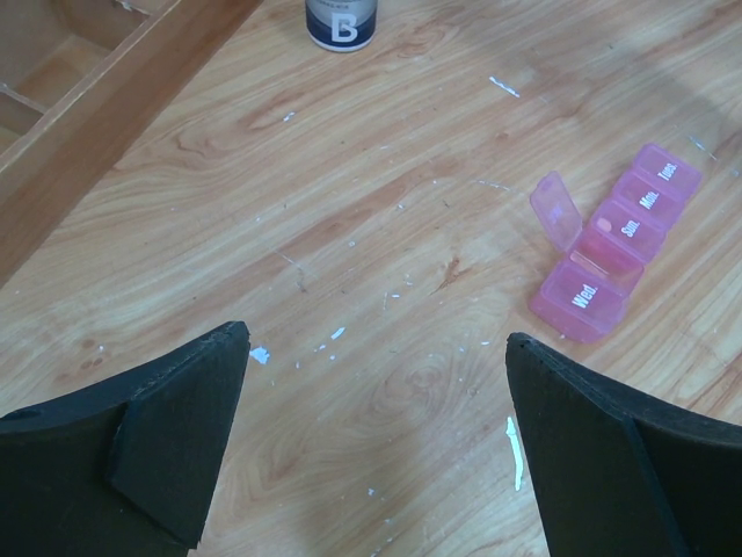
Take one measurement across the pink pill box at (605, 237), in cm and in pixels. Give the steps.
True size ≈ 7.5 cm
Edges: (531, 195), (648, 262)
Size in pixels = sqrt((648 - 531)^2 + (262 - 195)^2) = 135 px
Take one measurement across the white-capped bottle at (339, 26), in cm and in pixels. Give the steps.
True size ≈ 4.7 cm
Edges: (307, 26), (375, 26)
Size in pixels = 375 - 307 = 68 px
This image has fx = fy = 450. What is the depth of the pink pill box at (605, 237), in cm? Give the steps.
Depth = focal length * true size / size in pixels = 450 * 7.5 / 135 = 25.0 cm
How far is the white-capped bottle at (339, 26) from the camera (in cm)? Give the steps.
Depth = focal length * true size / size in pixels = 450 * 4.7 / 68 = 31.1 cm
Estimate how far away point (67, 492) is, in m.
0.07
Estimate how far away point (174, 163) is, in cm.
27.4
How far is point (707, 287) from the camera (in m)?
0.27
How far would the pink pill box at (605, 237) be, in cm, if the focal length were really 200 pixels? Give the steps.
Depth = focal length * true size / size in pixels = 200 * 7.5 / 135 = 11.1 cm
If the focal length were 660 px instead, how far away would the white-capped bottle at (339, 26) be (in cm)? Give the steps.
Depth = focal length * true size / size in pixels = 660 * 4.7 / 68 = 45.6 cm
